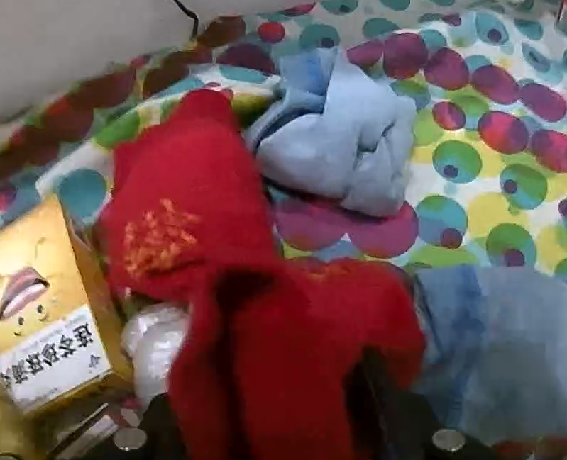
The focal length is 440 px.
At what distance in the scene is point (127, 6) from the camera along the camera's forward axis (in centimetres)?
21.8

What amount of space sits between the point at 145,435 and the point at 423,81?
210mm

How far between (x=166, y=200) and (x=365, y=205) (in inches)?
2.95

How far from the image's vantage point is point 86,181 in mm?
196

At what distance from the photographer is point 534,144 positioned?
0.188 m

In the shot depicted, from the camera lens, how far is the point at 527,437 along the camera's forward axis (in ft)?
0.390

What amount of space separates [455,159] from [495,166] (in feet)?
0.064

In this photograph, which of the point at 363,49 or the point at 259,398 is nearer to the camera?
the point at 259,398

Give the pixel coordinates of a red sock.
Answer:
[289,375]

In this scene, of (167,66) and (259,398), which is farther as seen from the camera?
(167,66)

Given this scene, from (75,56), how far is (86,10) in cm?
3.2

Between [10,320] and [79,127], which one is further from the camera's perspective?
[79,127]

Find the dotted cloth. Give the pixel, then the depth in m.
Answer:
(544, 191), 0.174 m

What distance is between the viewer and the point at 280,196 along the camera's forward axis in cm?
18.9

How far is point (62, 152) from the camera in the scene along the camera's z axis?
0.220 metres

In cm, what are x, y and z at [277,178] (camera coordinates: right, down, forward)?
(-0.3, -2.1, 17.8)

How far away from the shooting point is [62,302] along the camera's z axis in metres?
0.143

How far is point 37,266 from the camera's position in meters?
0.152

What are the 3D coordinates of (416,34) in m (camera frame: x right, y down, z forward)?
(0.070, -0.104, 0.207)

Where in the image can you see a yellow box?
(47,311)
